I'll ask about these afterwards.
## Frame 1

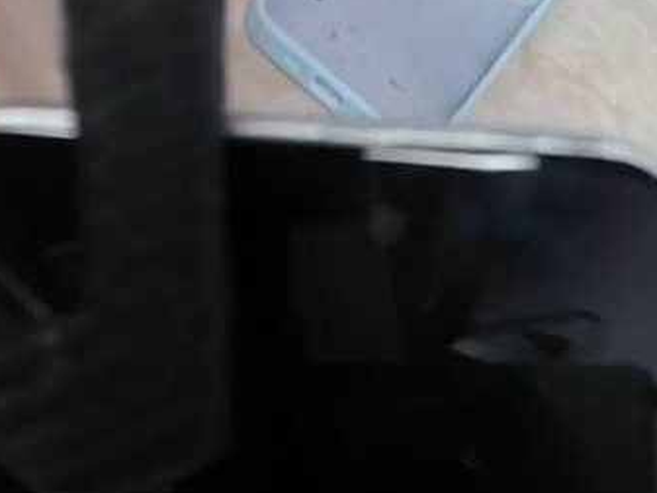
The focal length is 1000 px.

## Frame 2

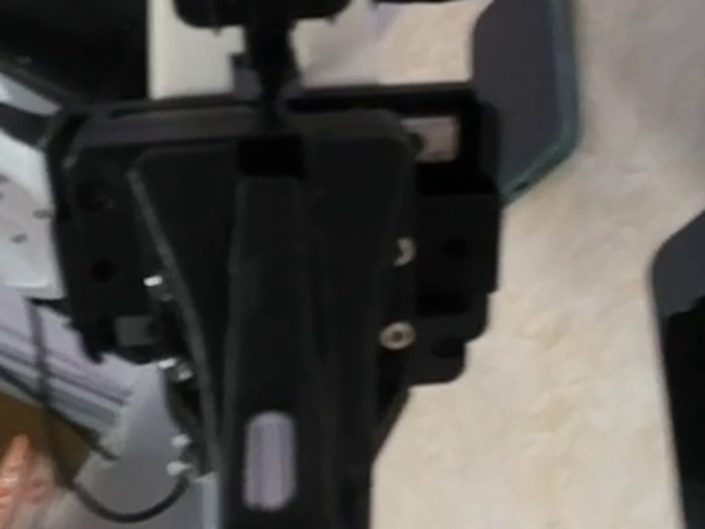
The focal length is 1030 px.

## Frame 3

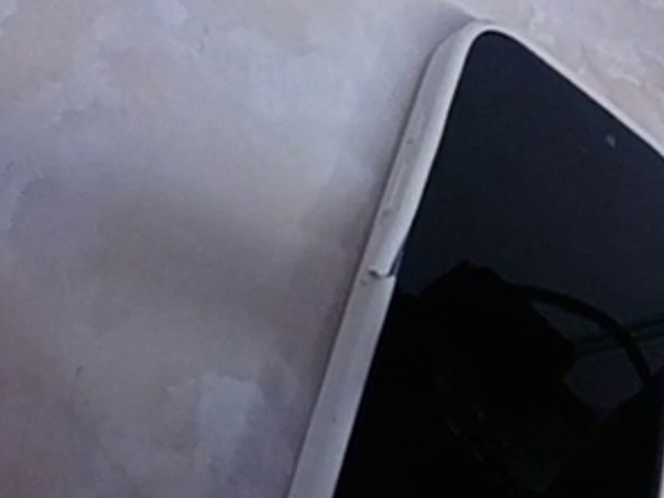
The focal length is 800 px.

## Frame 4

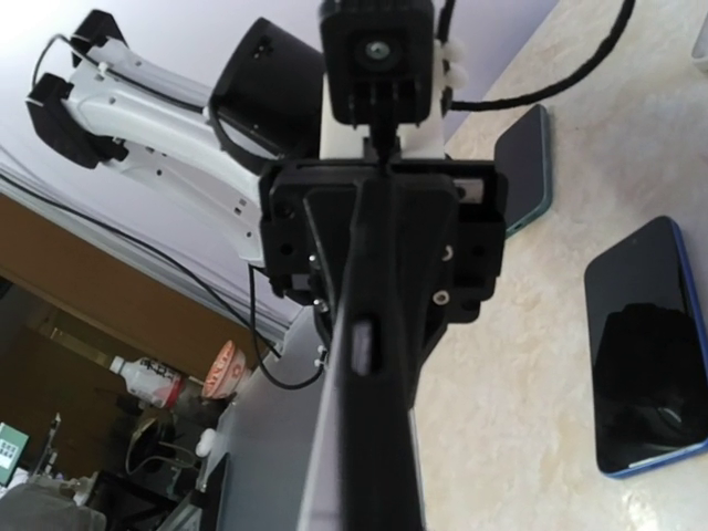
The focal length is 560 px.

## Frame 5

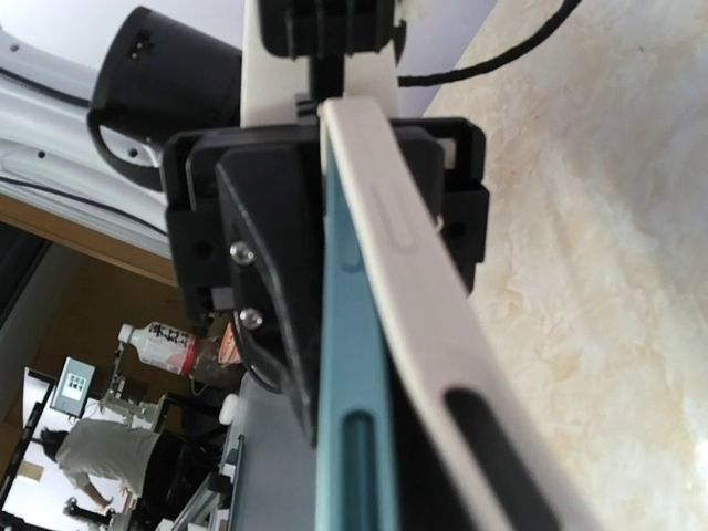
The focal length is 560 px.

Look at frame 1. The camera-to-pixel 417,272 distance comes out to 3.3 inches.
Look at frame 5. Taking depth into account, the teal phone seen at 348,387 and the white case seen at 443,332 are 0.5 inches apart.
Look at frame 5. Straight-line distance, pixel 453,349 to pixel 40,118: 12.9 inches.
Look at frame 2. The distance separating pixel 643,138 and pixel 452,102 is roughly 7.6 inches.
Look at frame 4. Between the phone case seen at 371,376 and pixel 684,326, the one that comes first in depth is the phone case seen at 371,376.
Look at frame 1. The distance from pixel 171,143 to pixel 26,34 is 8.7 inches.
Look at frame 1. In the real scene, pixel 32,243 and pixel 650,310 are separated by 2.1 inches, point to point.
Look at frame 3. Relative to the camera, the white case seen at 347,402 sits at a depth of 4.9 inches.
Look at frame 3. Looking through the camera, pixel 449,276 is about 5.6 inches away.
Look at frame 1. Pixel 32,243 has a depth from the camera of 3.2 inches.
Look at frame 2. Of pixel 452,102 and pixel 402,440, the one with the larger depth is pixel 402,440.
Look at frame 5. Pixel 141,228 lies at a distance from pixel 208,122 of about 22.4 inches.
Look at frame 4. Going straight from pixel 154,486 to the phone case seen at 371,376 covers 153.7 inches.
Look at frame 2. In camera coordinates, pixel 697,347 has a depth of 12.1 inches.
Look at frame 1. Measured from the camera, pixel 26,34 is 10.5 inches away.
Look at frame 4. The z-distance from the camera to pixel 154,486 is 137.3 inches.
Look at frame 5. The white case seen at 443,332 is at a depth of 2.6 inches.
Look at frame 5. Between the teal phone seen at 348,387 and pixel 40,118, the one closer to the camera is the teal phone seen at 348,387.
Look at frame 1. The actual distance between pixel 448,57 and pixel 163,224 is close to 11.2 inches.
